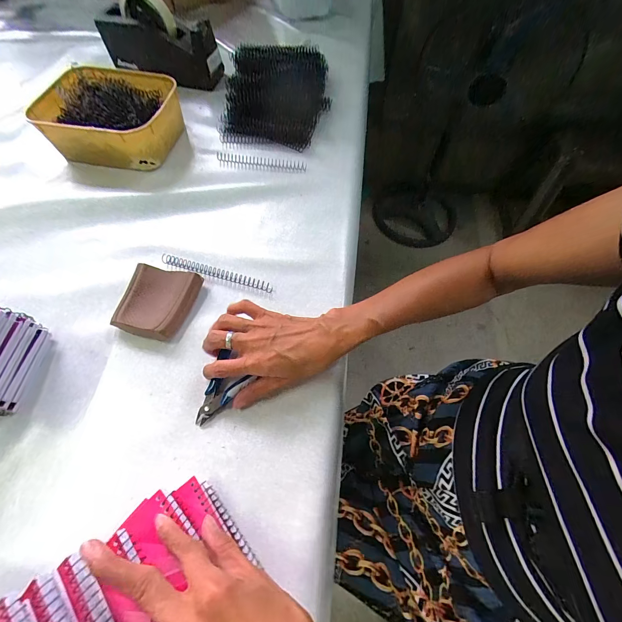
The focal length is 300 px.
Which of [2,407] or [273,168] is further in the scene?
[273,168]

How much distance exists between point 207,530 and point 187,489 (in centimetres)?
4.6

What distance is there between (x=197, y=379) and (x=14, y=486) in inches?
7.47

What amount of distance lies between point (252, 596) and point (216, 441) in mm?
139

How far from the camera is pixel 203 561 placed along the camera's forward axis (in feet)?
0.69

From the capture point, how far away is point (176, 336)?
36.3 cm

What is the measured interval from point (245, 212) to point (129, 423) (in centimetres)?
31.0

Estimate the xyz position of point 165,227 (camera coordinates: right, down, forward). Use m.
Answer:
(-0.211, -0.120, 0.439)

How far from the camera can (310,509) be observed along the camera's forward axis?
0.925 feet

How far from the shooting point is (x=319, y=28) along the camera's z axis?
634 millimetres

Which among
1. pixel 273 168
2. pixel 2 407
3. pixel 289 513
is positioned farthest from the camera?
pixel 273 168

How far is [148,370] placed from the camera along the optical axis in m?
0.35

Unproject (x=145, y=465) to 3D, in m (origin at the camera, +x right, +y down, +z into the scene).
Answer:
(-0.165, 0.154, 0.302)

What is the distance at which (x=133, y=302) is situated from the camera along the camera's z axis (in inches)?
14.24

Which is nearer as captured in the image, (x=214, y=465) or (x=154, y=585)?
(x=154, y=585)

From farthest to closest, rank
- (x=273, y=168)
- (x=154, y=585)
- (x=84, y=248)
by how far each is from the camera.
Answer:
(x=273, y=168) > (x=84, y=248) > (x=154, y=585)

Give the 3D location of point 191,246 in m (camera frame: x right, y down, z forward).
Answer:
(-0.167, -0.090, 0.424)

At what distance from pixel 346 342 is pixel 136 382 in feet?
0.78

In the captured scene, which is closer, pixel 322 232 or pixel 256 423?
pixel 256 423

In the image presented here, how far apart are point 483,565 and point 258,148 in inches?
24.85

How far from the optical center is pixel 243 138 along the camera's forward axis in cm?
53.0

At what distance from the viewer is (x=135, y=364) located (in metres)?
0.35

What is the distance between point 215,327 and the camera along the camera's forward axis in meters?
0.32
